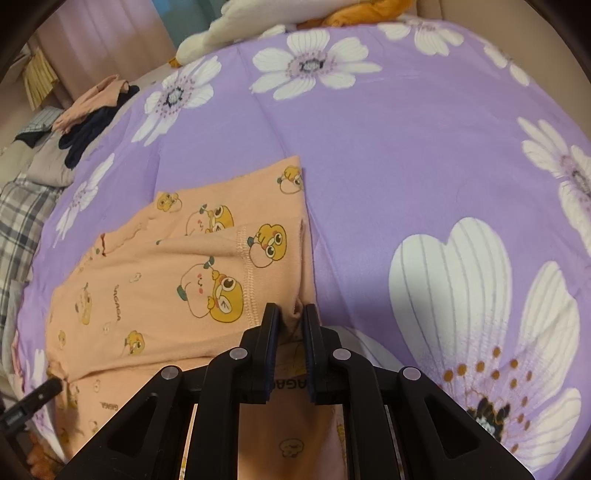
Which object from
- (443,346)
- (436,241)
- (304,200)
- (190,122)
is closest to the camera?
(443,346)

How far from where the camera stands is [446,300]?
0.337ft

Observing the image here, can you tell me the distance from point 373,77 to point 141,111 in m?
0.516

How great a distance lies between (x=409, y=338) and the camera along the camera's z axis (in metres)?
0.100

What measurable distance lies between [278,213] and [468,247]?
0.125 metres

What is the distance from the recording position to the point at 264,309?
0.117 m

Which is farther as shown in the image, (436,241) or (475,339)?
(436,241)

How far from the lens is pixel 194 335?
0.120m

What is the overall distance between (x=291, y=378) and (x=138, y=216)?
22.1cm

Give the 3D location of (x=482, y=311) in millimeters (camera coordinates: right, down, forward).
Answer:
(105, 32, 93)

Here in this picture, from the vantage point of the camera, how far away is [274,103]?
10.16 inches

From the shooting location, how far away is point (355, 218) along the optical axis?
0.142 m

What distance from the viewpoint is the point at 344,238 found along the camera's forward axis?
5.40 inches

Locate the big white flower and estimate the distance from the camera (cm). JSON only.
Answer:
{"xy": [480, 314], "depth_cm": 9.2}

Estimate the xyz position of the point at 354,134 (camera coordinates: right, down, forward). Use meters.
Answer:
(0.056, -0.111, 0.186)

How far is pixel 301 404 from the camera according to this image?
93 millimetres

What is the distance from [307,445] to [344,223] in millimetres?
130

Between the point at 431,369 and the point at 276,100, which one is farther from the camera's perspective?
the point at 276,100
